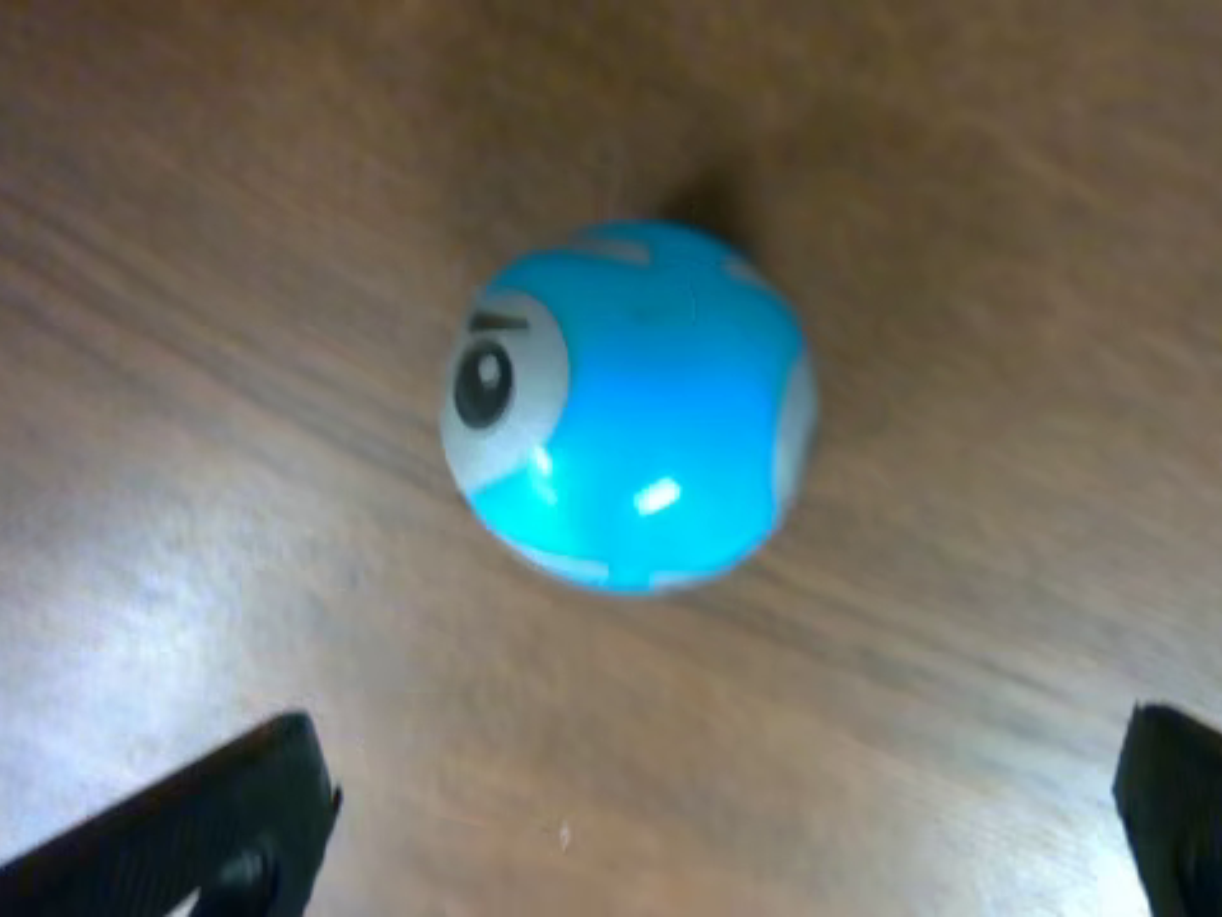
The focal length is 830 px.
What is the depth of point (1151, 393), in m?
0.163
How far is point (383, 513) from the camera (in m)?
0.188
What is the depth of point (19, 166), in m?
0.176
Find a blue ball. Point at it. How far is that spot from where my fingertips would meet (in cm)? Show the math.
Where the fingertips would meet: at (725, 753), depth ≈ 9.5 cm
Blue ball: at (632, 380), depth ≈ 11.5 cm
Forward = object depth - fingertip depth = 11.5 - 9.5 = 2.0 cm
Right of the fingertips ≈ -1.3 cm
Down from the fingertips ≈ -4.5 cm
Straight-line distance = sqrt(forward^2 + right^2 + down^2) = sqrt(2.0^2 + (-1.3)^2 + (-4.5)^2) = 5.1 cm
